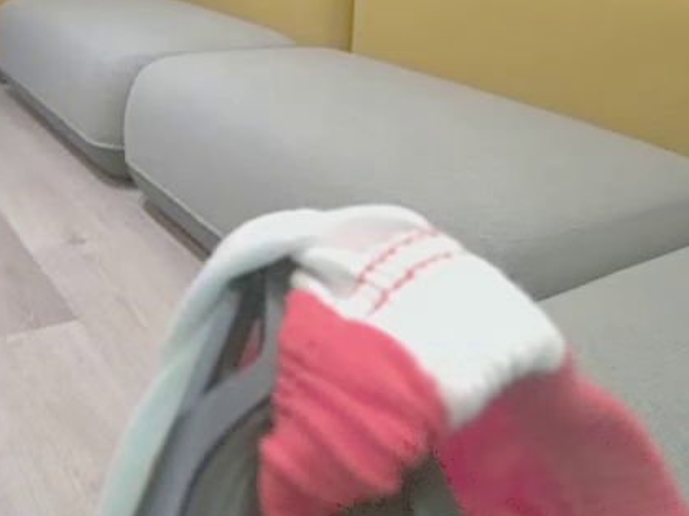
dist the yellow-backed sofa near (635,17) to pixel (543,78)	0.22m
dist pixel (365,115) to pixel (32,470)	0.69m
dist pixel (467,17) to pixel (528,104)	0.24m
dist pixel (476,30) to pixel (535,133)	0.49m
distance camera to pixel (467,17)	1.62m
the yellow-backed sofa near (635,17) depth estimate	1.31m
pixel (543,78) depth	1.49m
